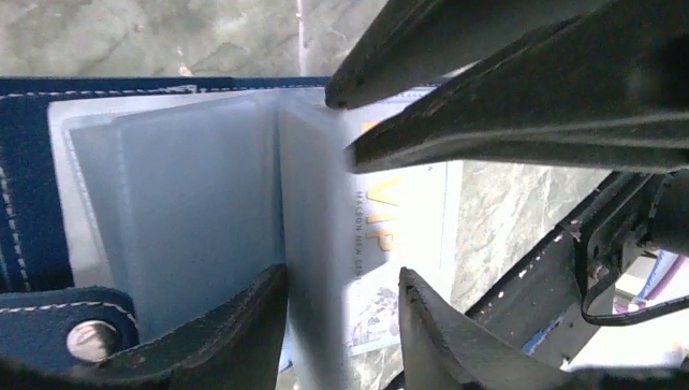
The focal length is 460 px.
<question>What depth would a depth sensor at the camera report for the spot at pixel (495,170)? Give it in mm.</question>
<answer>Its depth is about 225 mm.</answer>
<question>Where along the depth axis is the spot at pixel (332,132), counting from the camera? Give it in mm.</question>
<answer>The camera is 110 mm from the spot at pixel (332,132).</answer>
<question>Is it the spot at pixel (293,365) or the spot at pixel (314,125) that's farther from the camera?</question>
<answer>The spot at pixel (293,365), by depth.</answer>
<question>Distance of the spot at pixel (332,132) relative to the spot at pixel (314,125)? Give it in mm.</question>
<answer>~7 mm</answer>
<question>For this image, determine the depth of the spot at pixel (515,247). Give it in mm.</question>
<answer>255 mm or so.</answer>
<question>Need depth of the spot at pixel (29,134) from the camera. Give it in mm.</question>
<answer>The spot at pixel (29,134) sits about 99 mm away.</answer>
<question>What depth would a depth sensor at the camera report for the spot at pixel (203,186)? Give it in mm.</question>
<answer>111 mm, roughly.</answer>
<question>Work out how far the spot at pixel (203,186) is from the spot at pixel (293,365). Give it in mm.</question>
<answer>89 mm or so.</answer>
